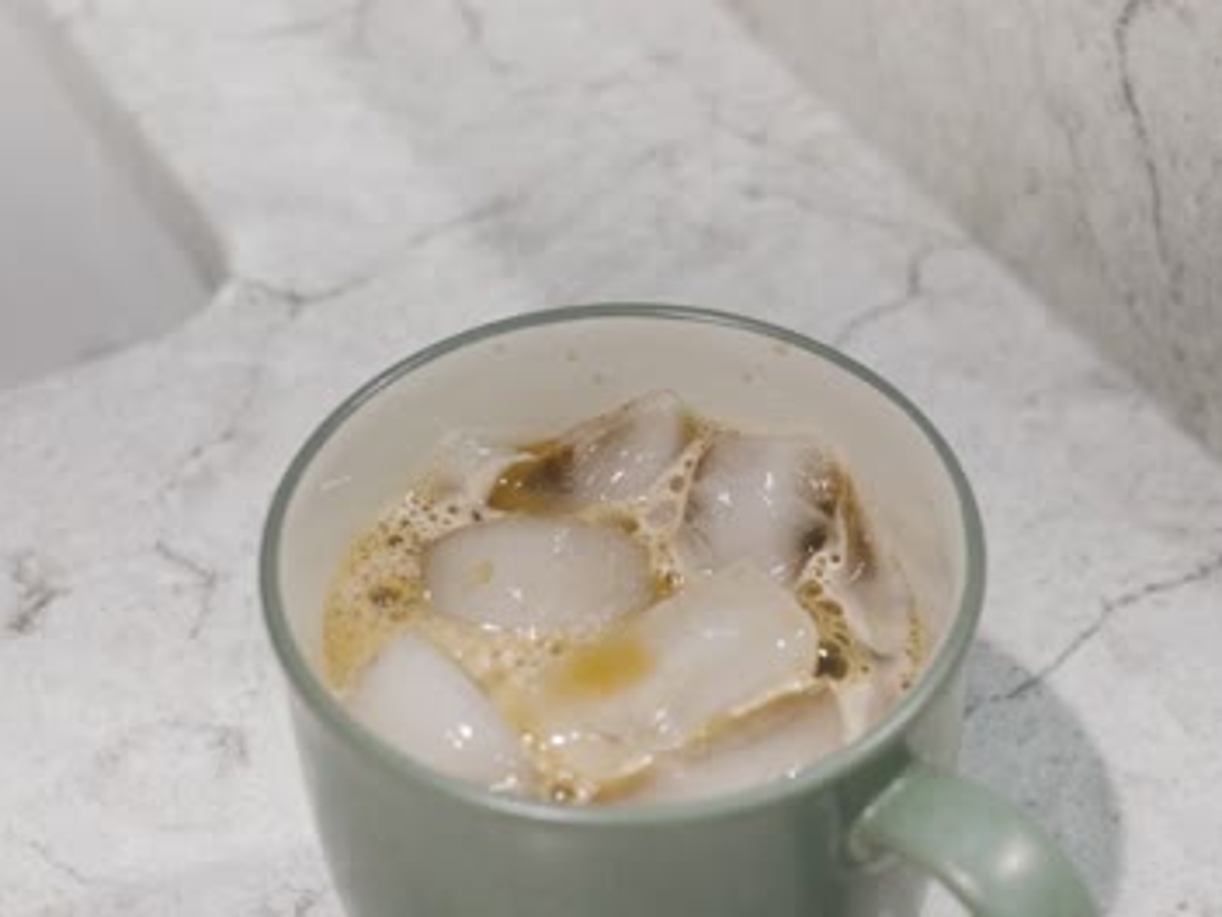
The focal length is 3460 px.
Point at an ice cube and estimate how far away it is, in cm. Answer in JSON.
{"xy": [671, 675], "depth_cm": 42.6}
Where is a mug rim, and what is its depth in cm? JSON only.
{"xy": [633, 811], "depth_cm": 39.0}
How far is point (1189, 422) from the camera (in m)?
0.54
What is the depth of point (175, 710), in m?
0.49
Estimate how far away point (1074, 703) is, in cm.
49.3
